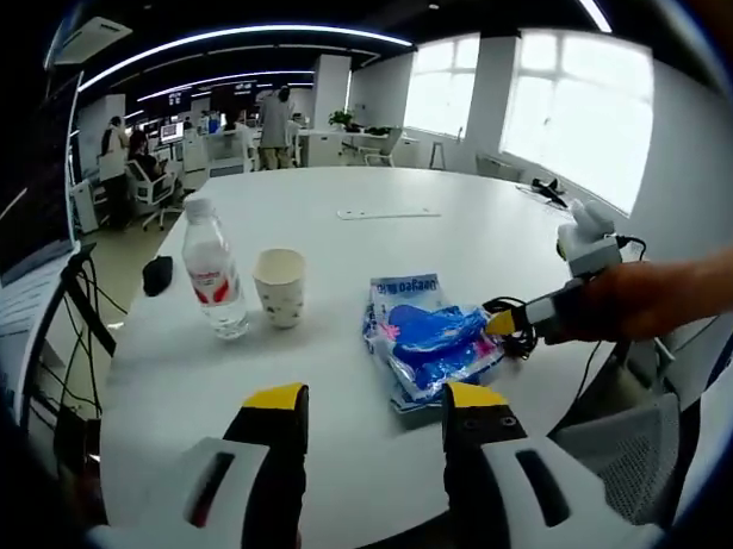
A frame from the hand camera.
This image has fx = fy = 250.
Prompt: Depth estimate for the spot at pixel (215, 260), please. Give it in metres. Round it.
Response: 0.21 m from the camera.

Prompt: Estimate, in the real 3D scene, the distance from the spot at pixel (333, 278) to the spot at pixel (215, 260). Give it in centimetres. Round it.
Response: Approximately 21 cm.

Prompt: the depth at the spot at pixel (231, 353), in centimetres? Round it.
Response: The depth is 26 cm.

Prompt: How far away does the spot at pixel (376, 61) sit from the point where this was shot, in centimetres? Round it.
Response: Roughly 465 cm.

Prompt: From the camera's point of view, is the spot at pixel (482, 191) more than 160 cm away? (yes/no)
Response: No

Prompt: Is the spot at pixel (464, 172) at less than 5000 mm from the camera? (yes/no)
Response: Yes

